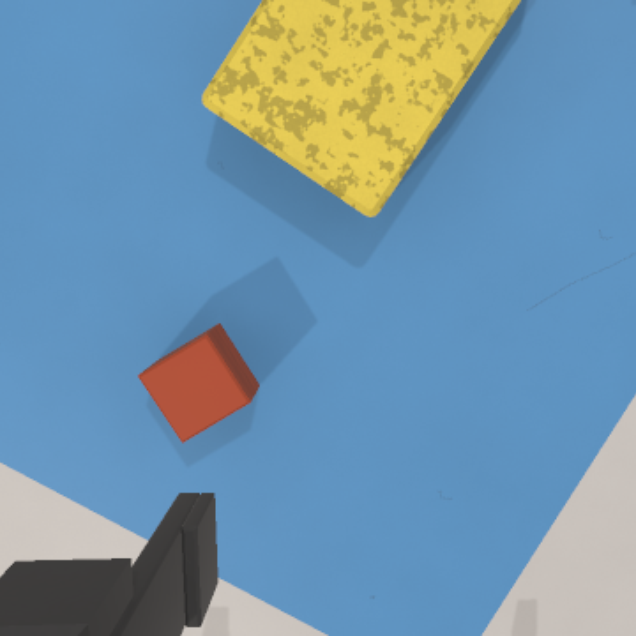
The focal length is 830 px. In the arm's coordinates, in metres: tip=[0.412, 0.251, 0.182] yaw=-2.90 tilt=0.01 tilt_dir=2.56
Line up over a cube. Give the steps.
Cube: pixel (200, 382)
Where the gripper would land: (426, 376)
Gap right in the image ≈ -0.066 m
Gap up in the image ≈ 0.005 m
Image right, in the arm's axes = (cos(yaw), sin(yaw)) = (cos(-2.90), sin(-2.90)) = (-0.971, -0.239)
Image up, in the arm's axes = (-sin(yaw), cos(yaw)) = (0.239, -0.971)
Move = gap right × image right + gap up × image up = -0.066 × (-0.971, -0.239) + 0.005 × (0.239, -0.971) = (0.065, 0.011) m
New position = tip + move = (0.412, 0.251) + (0.065, 0.011) = (0.477, 0.262) m
Distance to move = √(0.065² + 0.011²) = 0.066 m
Already lined up (within 0.02 m)? 0.066 ≥ 0.02, so no
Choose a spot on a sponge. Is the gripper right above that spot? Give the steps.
Sponge: pixel (352, 83)
Where the gripper would land: (426, 376)
Gap right in the image ≈ -0.021 m
Gap up in the image ≈ 0.086 m
Image right, in the arm's axes = (cos(yaw), sin(yaw)) = (cos(-2.90), sin(-2.90)) = (-0.971, -0.239)
Image up, in the arm's axes = (-sin(yaw), cos(yaw)) = (0.239, -0.971)
Move = gap right × image right + gap up × image up = -0.021 × (-0.971, -0.239) + 0.086 × (0.239, -0.971) = (0.041, -0.078) m
New position = tip + move = (0.412, 0.251) + (0.041, -0.078) = (0.453, 0.173) m
Distance to move = √(0.041² + (-0.078)²) = 0.088 m
Lined up (within 0.02 m)? 0.088 ≥ 0.02, so no
